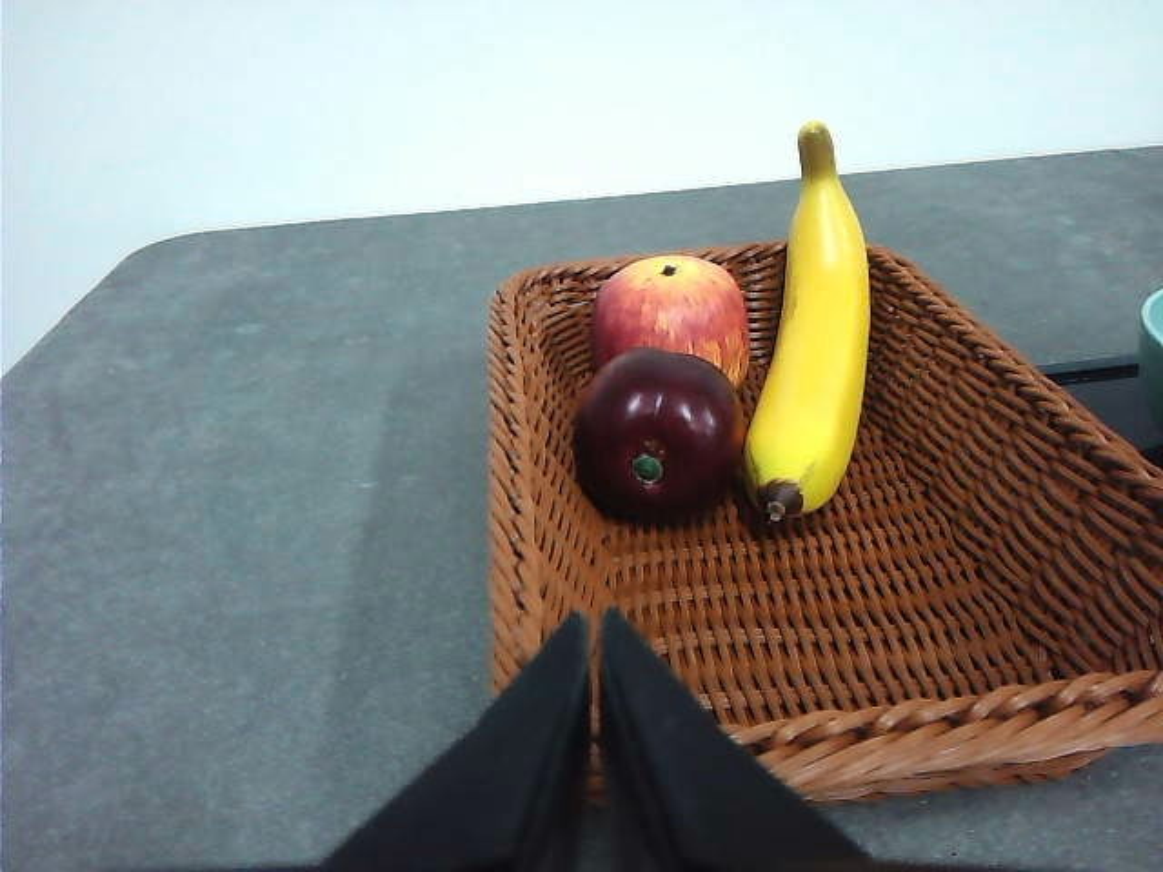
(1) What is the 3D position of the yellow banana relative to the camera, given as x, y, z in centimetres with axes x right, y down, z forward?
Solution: (7.4, -0.1, 29.6)
